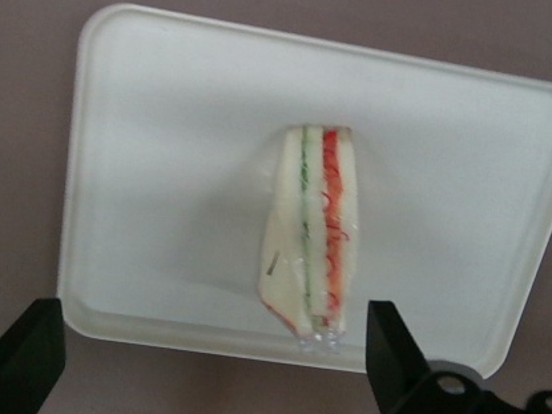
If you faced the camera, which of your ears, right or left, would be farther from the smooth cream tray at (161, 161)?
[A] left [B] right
A
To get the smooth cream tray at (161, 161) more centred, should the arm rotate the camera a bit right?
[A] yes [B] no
B
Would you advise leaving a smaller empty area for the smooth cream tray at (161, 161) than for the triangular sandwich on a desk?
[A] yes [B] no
B
